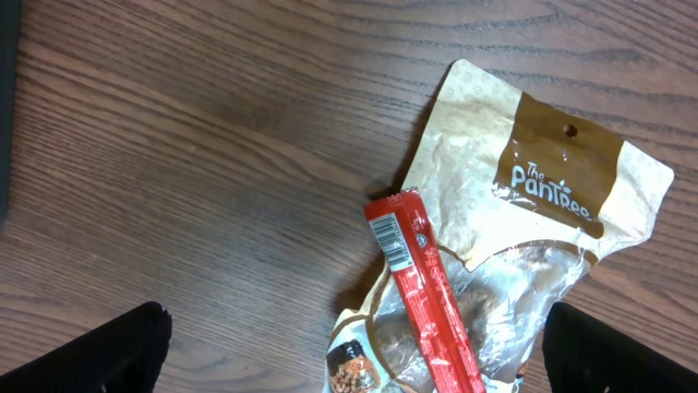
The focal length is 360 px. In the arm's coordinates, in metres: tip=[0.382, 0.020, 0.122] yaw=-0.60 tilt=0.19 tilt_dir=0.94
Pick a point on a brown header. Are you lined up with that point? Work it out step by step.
Brown header: pixel (558, 159)
Going straight down, the gripper lands at: (348, 198)
Gap right in the image ≈ 0.115 m
Gap up in the image ≈ 0.028 m
Image right, in the arm's axes = (cos(yaw), sin(yaw)) = (cos(-0.60), sin(-0.60)) = (0.825, -0.565)
Image up, in the arm's axes = (-sin(yaw), cos(yaw)) = (0.565, 0.825)
Move = gap right × image right + gap up × image up = 0.115 × (0.825, -0.565) + 0.028 × (0.565, 0.825) = (0.111, -0.042) m
New position = tip + move = (0.382, 0.020) + (0.111, -0.042) = (0.493, -0.022) m
Length of the move = √(0.111² + (-0.042)²) = 0.119 m
Lined up (within 0.02 m)? 0.119 ≥ 0.02, so no
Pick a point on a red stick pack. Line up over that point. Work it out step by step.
Red stick pack: pixel (396, 214)
Going straight down, the gripper lands at: (348, 198)
Gap right in the image ≈ 0.027 m
Gap up in the image ≈ -0.004 m
Image right, in the arm's axes = (cos(yaw), sin(yaw)) = (cos(-0.60), sin(-0.60)) = (0.825, -0.565)
Image up, in the arm's axes = (-sin(yaw), cos(yaw)) = (0.565, 0.825)
Move = gap right × image right + gap up × image up = 0.027 × (0.825, -0.565) + (-0.004) × (0.565, 0.825) = (0.020, -0.019) m
New position = tip + move = (0.382, 0.020) + (0.020, -0.019) = (0.402, 0.001) m
Length of the move = √(0.020² + (-0.019)²) = 0.028 m
Lined up before moving (within 0.02 m)? 0.028 ≥ 0.02, so no
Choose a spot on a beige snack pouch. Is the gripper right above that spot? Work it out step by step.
Beige snack pouch: pixel (541, 190)
Going straight down, the gripper lands at: (348, 198)
Gap right in the image ≈ 0.104 m
Gap up in the image ≈ 0.012 m
Image right, in the arm's axes = (cos(yaw), sin(yaw)) = (cos(-0.60), sin(-0.60)) = (0.825, -0.565)
Image up, in the arm's axes = (-sin(yaw), cos(yaw)) = (0.565, 0.825)
Move = gap right × image right + gap up × image up = 0.104 × (0.825, -0.565) + 0.012 × (0.565, 0.825) = (0.093, -0.049) m
New position = tip + move = (0.382, 0.020) + (0.093, -0.049) = (0.475, -0.029) m
Length of the move = √(0.093² + (-0.049)²) = 0.105 m
Lined up (within 0.02 m)? 0.105 ≥ 0.02, so no
